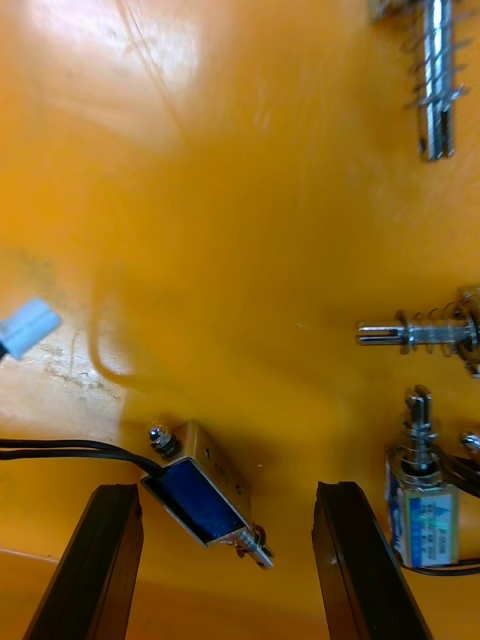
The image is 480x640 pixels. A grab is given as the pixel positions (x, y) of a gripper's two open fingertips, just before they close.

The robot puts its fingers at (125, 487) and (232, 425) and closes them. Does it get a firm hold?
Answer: Yes

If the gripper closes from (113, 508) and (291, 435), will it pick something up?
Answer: Yes

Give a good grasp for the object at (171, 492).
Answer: [[165, 525], [279, 463]]

